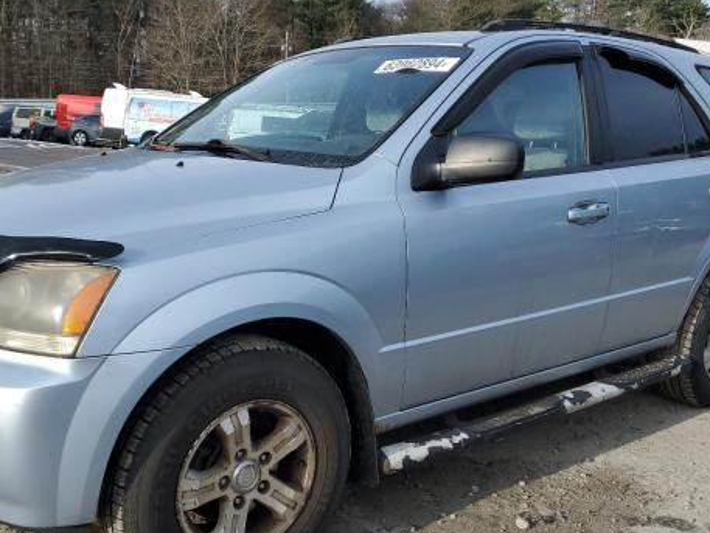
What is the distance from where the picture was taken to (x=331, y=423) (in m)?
2.77

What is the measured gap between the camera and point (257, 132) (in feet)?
11.4

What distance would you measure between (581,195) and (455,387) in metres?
0.99

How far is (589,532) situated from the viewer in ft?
10.7

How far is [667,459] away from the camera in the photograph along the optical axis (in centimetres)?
401

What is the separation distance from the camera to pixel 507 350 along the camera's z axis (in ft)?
11.0

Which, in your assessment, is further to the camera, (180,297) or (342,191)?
(342,191)

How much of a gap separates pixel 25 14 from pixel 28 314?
6202 centimetres

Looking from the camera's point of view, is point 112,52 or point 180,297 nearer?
point 180,297

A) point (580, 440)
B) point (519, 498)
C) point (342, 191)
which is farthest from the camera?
point (580, 440)

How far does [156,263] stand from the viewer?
239 cm

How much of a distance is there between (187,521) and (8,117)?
143ft

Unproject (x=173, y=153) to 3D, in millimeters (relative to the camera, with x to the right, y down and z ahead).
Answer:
(-746, -465, 3473)

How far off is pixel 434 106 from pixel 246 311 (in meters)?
1.16

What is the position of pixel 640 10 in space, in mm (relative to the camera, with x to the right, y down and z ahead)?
(25586, -22967, 77715)

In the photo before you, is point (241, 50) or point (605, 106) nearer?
point (605, 106)

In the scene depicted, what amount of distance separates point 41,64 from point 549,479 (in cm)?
6087

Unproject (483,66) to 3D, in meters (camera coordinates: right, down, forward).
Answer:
(0.50, -0.79, 3.38)

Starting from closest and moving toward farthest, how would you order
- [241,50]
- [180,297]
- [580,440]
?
[180,297], [580,440], [241,50]

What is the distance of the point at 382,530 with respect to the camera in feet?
10.4

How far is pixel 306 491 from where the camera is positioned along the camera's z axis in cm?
278

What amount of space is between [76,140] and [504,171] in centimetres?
3551

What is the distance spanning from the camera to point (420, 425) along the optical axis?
12.0ft
